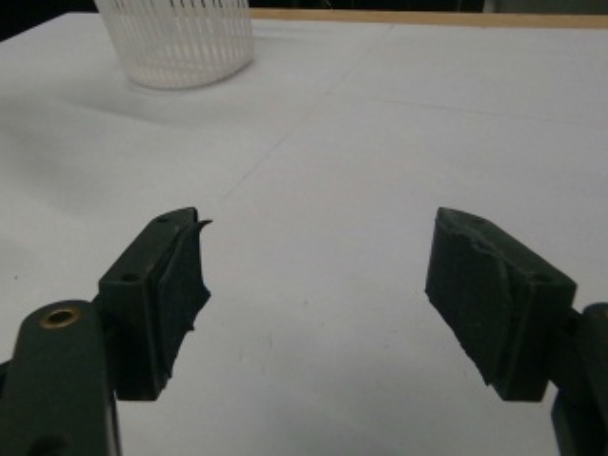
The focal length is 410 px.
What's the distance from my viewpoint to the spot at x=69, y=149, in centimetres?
It's about 29.5 centimeters away.
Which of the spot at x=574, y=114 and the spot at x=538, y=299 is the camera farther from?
The spot at x=574, y=114, I'd say.
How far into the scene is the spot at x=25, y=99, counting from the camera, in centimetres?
Approximately 37.7 centimeters.
